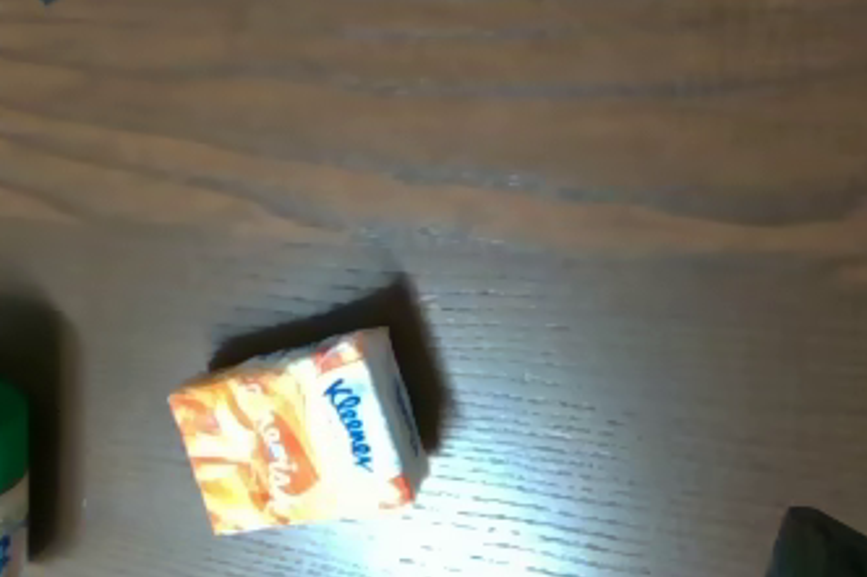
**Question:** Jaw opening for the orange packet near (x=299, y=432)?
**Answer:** roughly 5.2 cm

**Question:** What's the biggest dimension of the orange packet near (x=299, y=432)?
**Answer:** I make the orange packet near (x=299, y=432) about 7.5 cm.

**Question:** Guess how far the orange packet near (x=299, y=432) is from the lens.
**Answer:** Roughly 25.8 cm.

